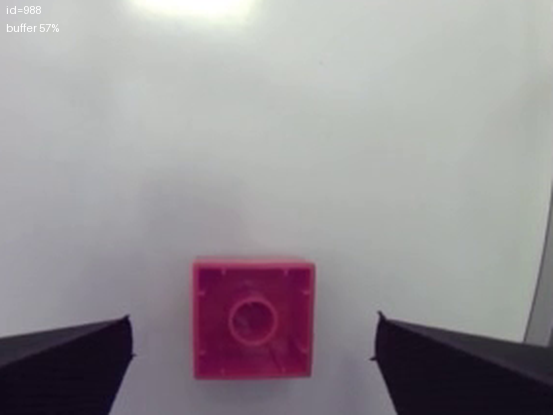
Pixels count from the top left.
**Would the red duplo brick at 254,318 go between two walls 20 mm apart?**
No.

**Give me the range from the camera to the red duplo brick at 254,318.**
Approx. 116 mm.

